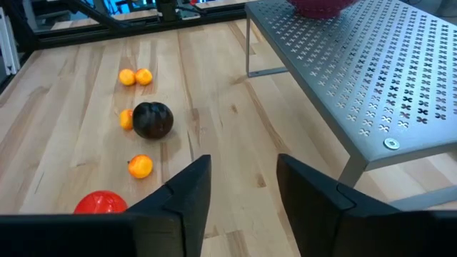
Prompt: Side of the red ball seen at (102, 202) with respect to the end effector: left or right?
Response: left

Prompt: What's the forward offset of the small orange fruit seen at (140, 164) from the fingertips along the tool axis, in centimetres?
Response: 17.1

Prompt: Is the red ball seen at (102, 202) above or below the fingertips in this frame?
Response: below

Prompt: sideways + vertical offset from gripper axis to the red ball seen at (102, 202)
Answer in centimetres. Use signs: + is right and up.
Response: -14.5, -10.6

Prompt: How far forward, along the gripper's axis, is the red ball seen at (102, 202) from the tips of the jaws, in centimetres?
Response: 10.7

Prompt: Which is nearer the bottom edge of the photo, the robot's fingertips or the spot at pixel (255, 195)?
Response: the spot at pixel (255, 195)

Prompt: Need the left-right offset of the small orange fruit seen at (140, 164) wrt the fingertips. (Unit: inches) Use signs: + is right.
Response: -4.9

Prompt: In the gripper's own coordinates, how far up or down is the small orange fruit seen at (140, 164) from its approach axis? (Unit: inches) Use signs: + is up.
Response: -3.7

